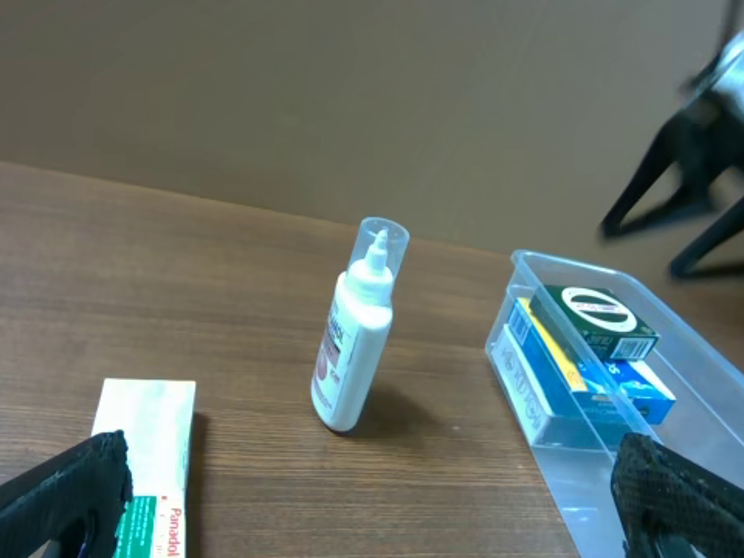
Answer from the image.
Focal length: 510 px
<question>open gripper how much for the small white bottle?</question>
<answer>37 millimeters.</answer>
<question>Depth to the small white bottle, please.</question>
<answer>288 millimeters.</answer>
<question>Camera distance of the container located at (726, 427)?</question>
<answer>348 millimeters.</answer>
